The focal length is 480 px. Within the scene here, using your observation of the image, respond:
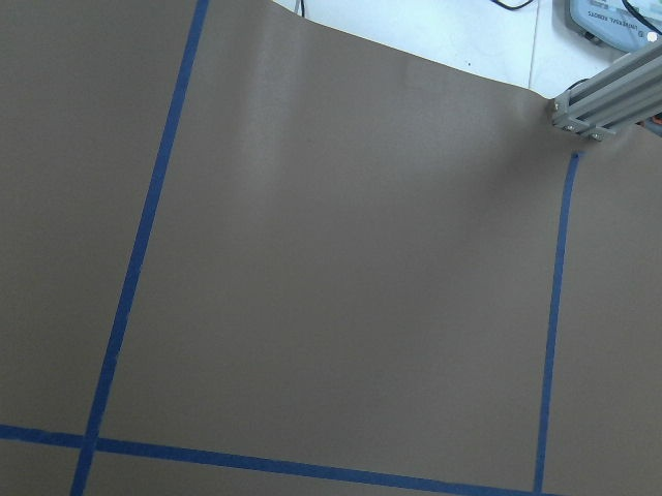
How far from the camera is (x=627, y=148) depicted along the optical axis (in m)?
0.530

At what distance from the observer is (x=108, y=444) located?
14.56 inches

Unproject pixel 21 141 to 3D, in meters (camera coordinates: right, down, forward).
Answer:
(-0.246, -0.087, 0.380)

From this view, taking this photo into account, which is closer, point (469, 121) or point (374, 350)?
point (374, 350)

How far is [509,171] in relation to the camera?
488 millimetres

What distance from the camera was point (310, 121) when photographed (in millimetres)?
442

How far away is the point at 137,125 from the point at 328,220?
181mm

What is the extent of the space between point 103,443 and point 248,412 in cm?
11.1

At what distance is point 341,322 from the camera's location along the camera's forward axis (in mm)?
427

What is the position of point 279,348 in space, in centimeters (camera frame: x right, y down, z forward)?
(-4.4, 8.4, 41.1)

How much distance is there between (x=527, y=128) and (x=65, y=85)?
0.434 metres

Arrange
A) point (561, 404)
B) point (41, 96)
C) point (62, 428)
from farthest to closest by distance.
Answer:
point (561, 404)
point (41, 96)
point (62, 428)

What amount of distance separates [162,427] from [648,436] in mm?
476

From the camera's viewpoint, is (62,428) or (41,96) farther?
(41,96)

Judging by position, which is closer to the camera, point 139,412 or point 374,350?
point 139,412

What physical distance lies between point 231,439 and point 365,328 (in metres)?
0.146

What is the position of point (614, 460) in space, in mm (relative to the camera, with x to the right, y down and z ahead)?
(284, 211, 480)

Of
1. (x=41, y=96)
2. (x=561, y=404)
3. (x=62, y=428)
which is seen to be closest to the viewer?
(x=62, y=428)

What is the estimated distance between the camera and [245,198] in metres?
0.419

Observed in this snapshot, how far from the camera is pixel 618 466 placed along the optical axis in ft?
1.574

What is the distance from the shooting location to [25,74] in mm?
387

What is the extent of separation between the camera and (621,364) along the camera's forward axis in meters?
0.495

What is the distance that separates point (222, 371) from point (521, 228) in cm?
31.9
